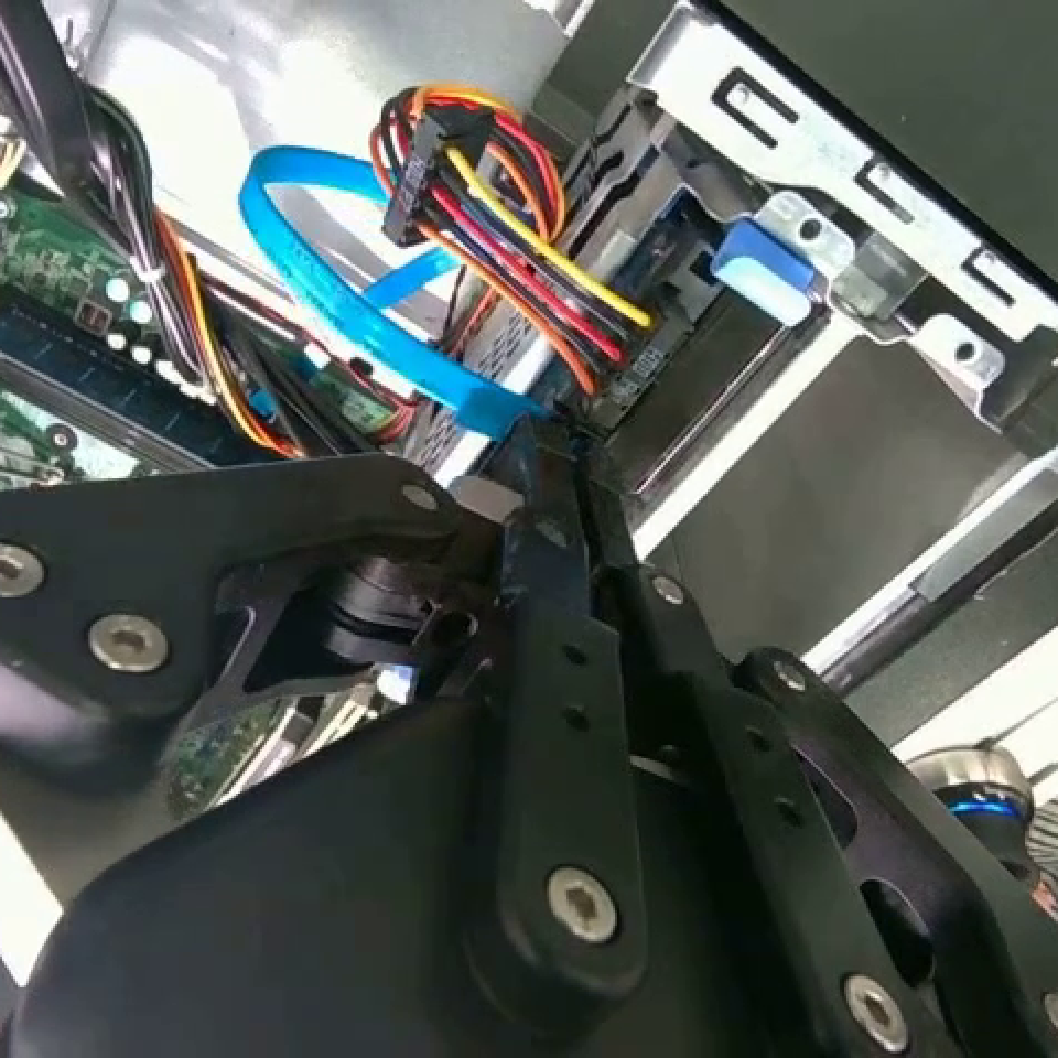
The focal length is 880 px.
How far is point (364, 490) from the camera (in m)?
0.108
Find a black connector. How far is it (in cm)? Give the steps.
Location: (444, 126)
Edge pixels: (397, 244), (465, 108)
Size in pixels = √((465 - 397)² + (244 - 108)²) = 152 px
Physical size ≈ 2.5 cm
Distance from the camera = focal length · physical size / size in pixels = 880 · 2.5 / 152 = 14.5 cm
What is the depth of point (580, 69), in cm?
11.7
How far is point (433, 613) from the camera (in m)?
0.110
